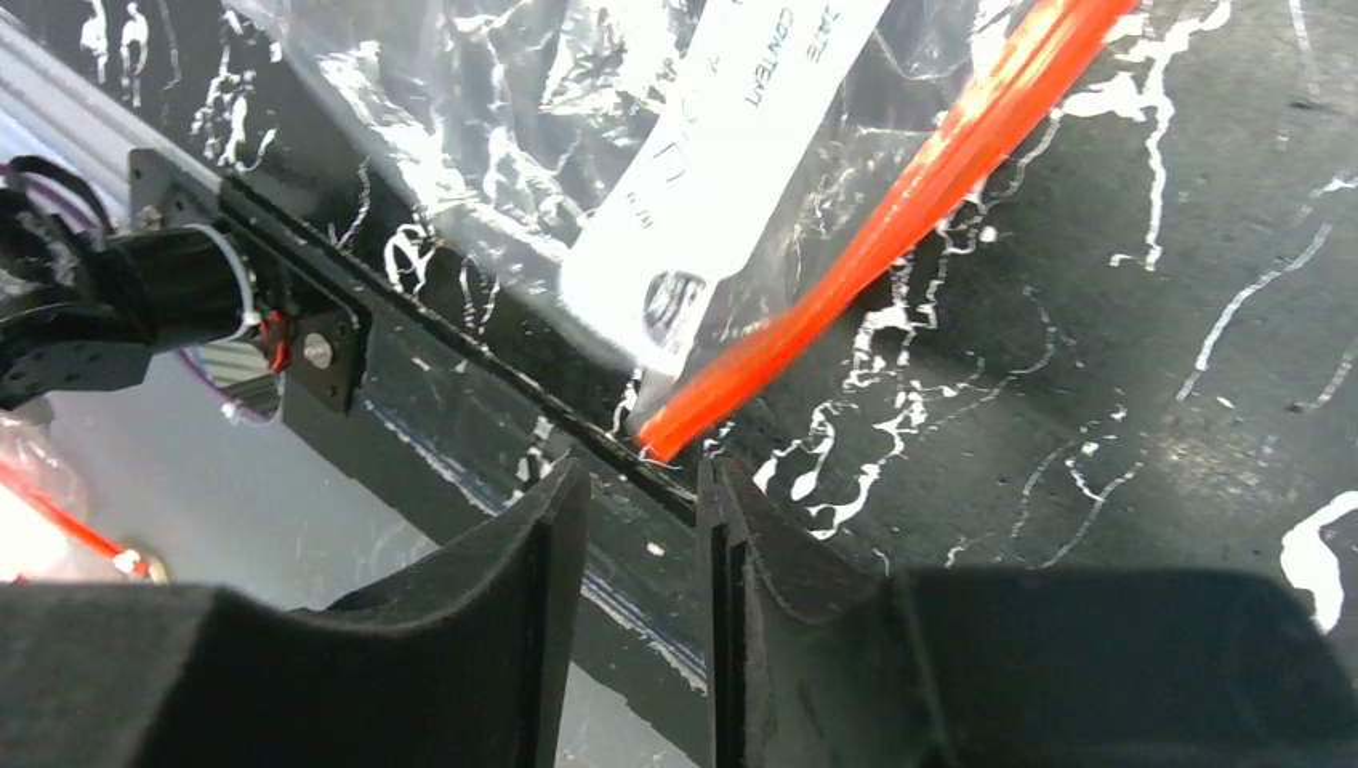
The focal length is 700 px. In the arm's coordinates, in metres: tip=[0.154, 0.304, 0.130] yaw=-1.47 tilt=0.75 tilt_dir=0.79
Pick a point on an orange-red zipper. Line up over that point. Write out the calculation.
Orange-red zipper: at (1054, 44)
Going straight down, the gripper lands at: (781, 374)
Error right in the picture ≈ 0.062 m
Error up in the picture ≈ 0.091 m
Picture right, in the arm's axes = (cos(yaw), sin(yaw)) = (cos(-1.47), sin(-1.47)) = (0.101, -0.995)
Picture up, in the arm's axes = (-sin(yaw), cos(yaw)) = (0.995, 0.101)
Move = error right × picture right + error up × picture up = 0.062 × (0.101, -0.995) + 0.091 × (0.995, 0.101) = (0.097, -0.052) m
New position = tip + move = (0.154, 0.304) + (0.097, -0.052) = (0.251, 0.252) m
Distance to move = √(0.097² + (-0.052)²) = 0.110 m
Lined up to begin with (within 0.02 m)? 0.110 ≥ 0.02, so no
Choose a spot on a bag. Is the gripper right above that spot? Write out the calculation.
Bag: at (681, 160)
Going straight down, the gripper lands at: (781, 374)
Error right in the picture ≈ -0.028 m
Error up in the picture ≈ 0.063 m
Picture right, in the arm's axes = (cos(yaw), sin(yaw)) = (cos(-1.47), sin(-1.47)) = (0.101, -0.995)
Picture up, in the arm's axes = (-sin(yaw), cos(yaw)) = (0.995, 0.101)
Move = error right × picture right + error up × picture up = -0.028 × (0.101, -0.995) + 0.063 × (0.995, 0.101) = (0.060, 0.034) m
New position = tip + move = (0.154, 0.304) + (0.060, 0.034) = (0.214, 0.338) m
Distance to move = √(0.060² + 0.034²) = 0.069 m
Lined up (within 0.02 m)? 0.069 ≥ 0.02, so no
